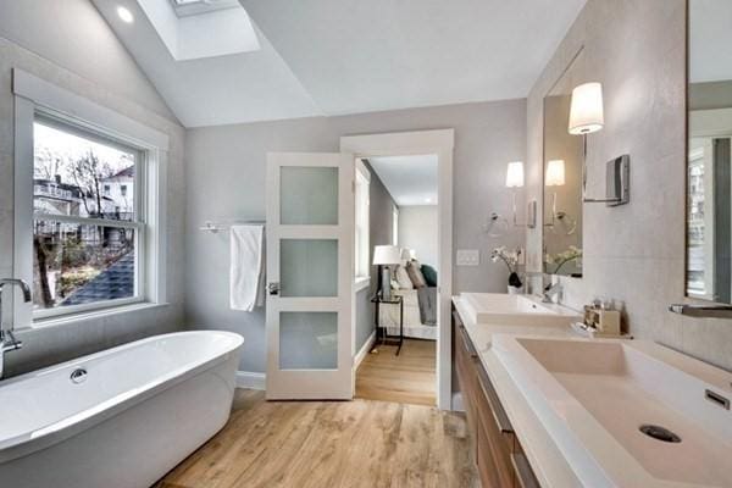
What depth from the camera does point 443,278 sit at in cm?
246

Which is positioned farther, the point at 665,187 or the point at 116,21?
the point at 116,21

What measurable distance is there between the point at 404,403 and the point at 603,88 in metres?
2.35

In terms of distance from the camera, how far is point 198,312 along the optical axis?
2.96 metres

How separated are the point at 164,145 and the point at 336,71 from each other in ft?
5.45

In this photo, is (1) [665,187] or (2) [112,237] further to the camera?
(2) [112,237]

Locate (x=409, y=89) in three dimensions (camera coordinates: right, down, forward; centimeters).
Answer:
(31, -111, 231)

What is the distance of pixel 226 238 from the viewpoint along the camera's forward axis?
2912 mm

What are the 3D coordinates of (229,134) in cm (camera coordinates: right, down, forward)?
(-122, -98, 289)

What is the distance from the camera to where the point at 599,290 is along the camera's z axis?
1.39m

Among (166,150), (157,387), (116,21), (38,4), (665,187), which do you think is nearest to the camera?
(665,187)

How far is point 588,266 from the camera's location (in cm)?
150

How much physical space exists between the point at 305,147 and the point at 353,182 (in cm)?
57

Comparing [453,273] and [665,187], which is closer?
[665,187]

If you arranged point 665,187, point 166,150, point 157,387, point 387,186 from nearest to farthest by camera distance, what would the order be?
1. point 665,187
2. point 157,387
3. point 166,150
4. point 387,186

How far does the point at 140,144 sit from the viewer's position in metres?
2.57

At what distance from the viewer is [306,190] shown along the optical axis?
2676mm

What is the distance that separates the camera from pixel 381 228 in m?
5.28

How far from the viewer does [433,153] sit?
251cm

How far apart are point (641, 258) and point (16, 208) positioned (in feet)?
9.70

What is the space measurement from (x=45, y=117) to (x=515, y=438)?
2.90m

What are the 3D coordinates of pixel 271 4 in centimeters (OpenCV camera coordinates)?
(-49, -124, 167)

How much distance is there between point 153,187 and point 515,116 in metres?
2.96
